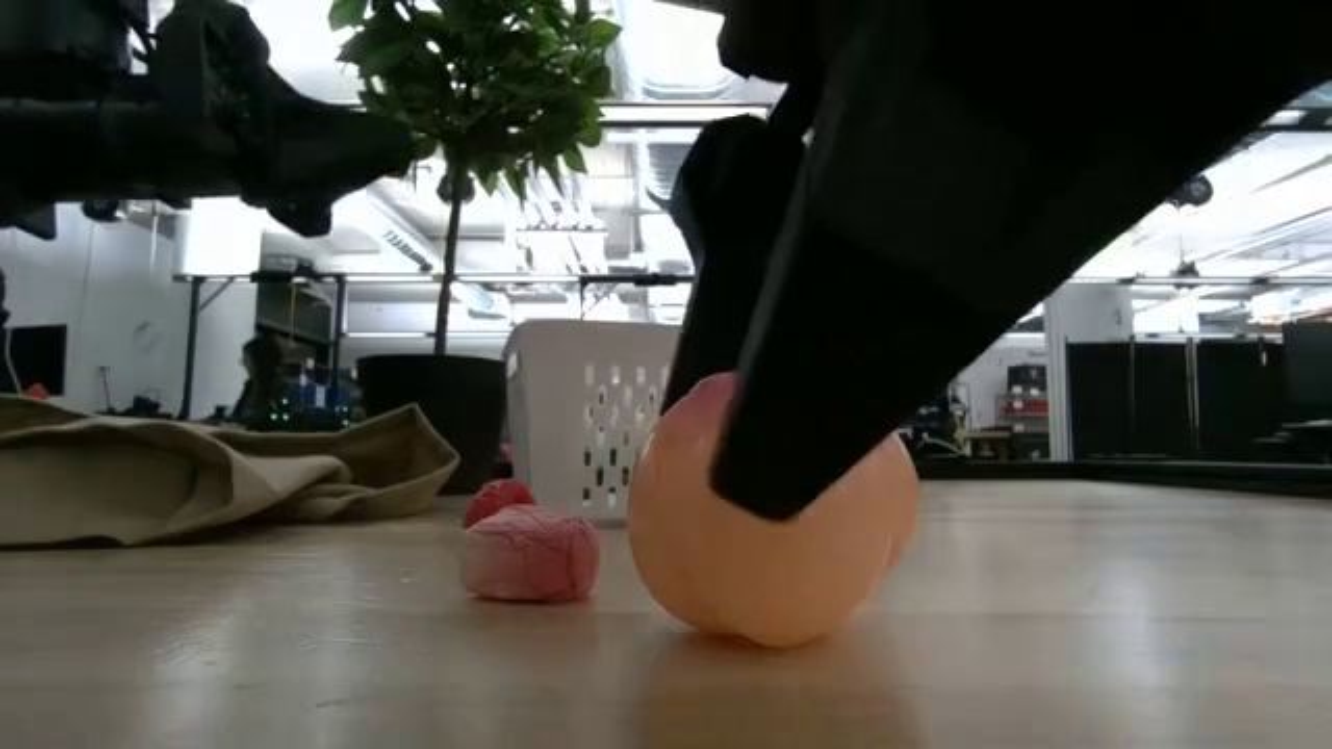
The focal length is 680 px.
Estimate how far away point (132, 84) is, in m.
0.37
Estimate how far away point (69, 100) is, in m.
0.36
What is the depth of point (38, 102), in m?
0.36
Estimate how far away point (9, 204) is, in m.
0.35
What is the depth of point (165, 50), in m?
0.31
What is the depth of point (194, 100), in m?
0.31
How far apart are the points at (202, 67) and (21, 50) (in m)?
0.14
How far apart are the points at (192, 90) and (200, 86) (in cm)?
0.4
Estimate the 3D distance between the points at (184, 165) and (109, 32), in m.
0.10
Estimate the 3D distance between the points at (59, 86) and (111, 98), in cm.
4.9
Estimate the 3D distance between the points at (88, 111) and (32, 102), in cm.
2.8
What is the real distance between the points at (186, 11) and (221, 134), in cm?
5.3
